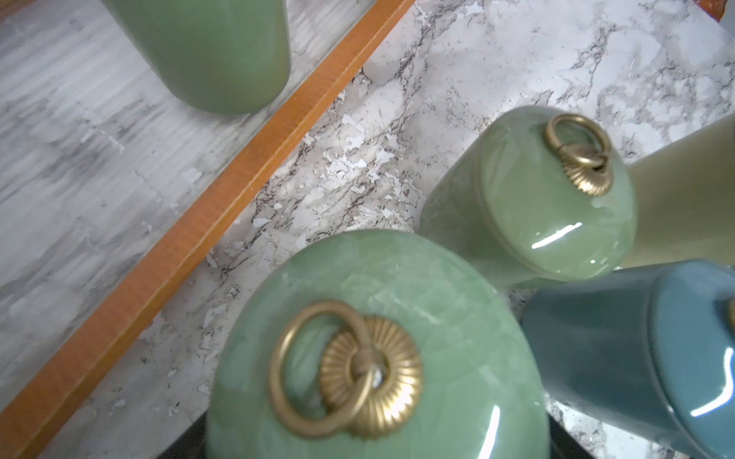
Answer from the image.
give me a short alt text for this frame Close-up view from above of glossy lidded canisters with brass ring pulls on a marbled surface.
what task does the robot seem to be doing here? Possibly handling or sorting lidded canisters
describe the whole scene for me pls Several glossy ceramic-looking canisters, mostly green with one blue-grey, sit on a worn, marbled white and grey surface. Some have lids with brass-coloured ring pulls. An orange-brown strip runs diagonally across the left side, with another green container beyond it.
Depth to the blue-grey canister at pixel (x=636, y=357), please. 103 mm
